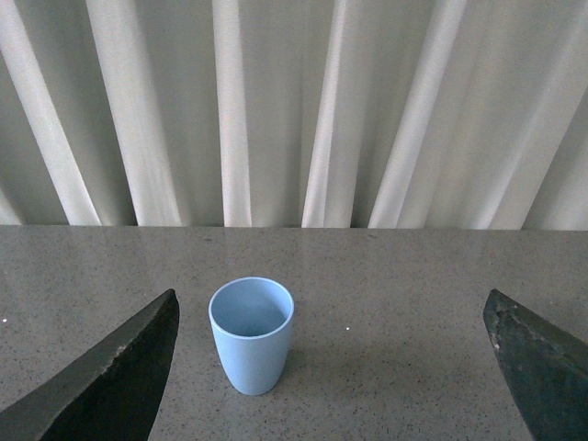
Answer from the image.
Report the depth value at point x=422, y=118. I'd say 50.9 cm.
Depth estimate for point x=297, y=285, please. Close to 51.4 cm.
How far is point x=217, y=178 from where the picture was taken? Its depth is about 61.6 cm.
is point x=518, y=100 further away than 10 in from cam Yes.
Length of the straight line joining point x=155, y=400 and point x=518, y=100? They're about 61.2 cm apart.
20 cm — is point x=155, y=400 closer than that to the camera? Yes.
